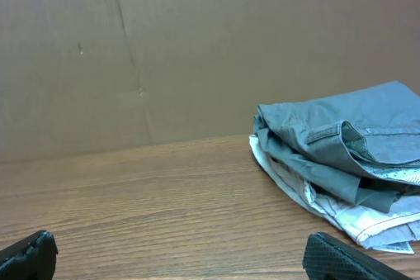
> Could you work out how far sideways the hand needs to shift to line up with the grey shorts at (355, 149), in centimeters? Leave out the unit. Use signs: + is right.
+19.6
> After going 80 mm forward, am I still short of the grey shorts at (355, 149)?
Yes
